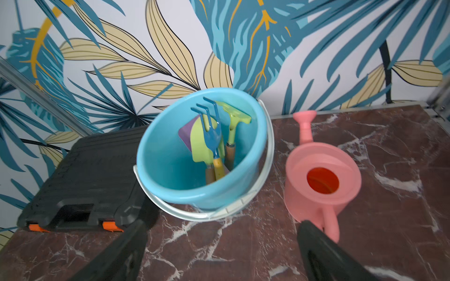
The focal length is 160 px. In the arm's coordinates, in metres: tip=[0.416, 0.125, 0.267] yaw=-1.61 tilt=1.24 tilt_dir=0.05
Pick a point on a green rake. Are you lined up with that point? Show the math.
Green rake: at (233, 118)
Going straight down, the gripper lands at: (259, 275)
Error right in the picture ~ -0.002 m
Error up in the picture ~ 0.215 m
Picture right, in the arm's axes = (cos(yaw), sin(yaw)) = (cos(-1.61), sin(-1.61)) = (-0.039, -0.999)
Picture up, in the arm's axes = (-sin(yaw), cos(yaw)) = (0.999, -0.039)
Move = error right * picture right + error up * picture up = -0.002 * (-0.039, -0.999) + 0.215 * (0.999, -0.039) = (0.215, -0.006) m
Goal = tip + move = (0.416, 0.125) + (0.215, -0.006) = (0.631, 0.119) m
Distance to move = sqrt(0.215**2 + (-0.006)**2) = 0.215 m
Lined up (within 0.02 m)? 0.215 >= 0.02, so no
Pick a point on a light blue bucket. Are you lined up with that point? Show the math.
Light blue bucket: at (165, 156)
Going straight down, the gripper lands at: (259, 275)
Error right in the picture ~ -0.143 m
Error up in the picture ~ 0.162 m
Picture right, in the arm's axes = (cos(yaw), sin(yaw)) = (cos(-1.61), sin(-1.61)) = (-0.039, -0.999)
Picture up, in the arm's axes = (-sin(yaw), cos(yaw)) = (0.999, -0.039)
Move = error right * picture right + error up * picture up = -0.143 * (-0.039, -0.999) + 0.162 * (0.999, -0.039) = (0.167, 0.137) m
Goal = tip + move = (0.416, 0.125) + (0.167, 0.137) = (0.583, 0.262) m
Distance to move = sqrt(0.167**2 + 0.137**2) = 0.216 m
Lined up (within 0.02 m)? 0.216 >= 0.02, so no
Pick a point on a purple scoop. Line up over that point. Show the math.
Purple scoop: at (186, 132)
Going straight down, the gripper lands at: (259, 275)
Error right in the picture ~ -0.111 m
Error up in the picture ~ 0.220 m
Picture right, in the arm's axes = (cos(yaw), sin(yaw)) = (cos(-1.61), sin(-1.61)) = (-0.039, -0.999)
Picture up, in the arm's axes = (-sin(yaw), cos(yaw)) = (0.999, -0.039)
Move = error right * picture right + error up * picture up = -0.111 * (-0.039, -0.999) + 0.220 * (0.999, -0.039) = (0.224, 0.102) m
Goal = tip + move = (0.416, 0.125) + (0.224, 0.102) = (0.640, 0.227) m
Distance to move = sqrt(0.224**2 + 0.102**2) = 0.246 m
Lined up to begin with (within 0.02 m)? 0.246 >= 0.02, so no
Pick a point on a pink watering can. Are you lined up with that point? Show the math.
Pink watering can: at (299, 194)
Going straight down, the gripper lands at: (259, 275)
Error right in the picture ~ 0.079 m
Error up in the picture ~ 0.074 m
Picture right, in the arm's axes = (cos(yaw), sin(yaw)) = (cos(-1.61), sin(-1.61)) = (-0.039, -0.999)
Picture up, in the arm's axes = (-sin(yaw), cos(yaw)) = (0.999, -0.039)
Move = error right * picture right + error up * picture up = 0.079 * (-0.039, -0.999) + 0.074 * (0.999, -0.039) = (0.071, -0.082) m
Goal = tip + move = (0.416, 0.125) + (0.071, -0.082) = (0.487, 0.043) m
Distance to move = sqrt(0.071**2 + (-0.082)**2) = 0.108 m
Lined up (within 0.02 m)? 0.108 >= 0.02, so no
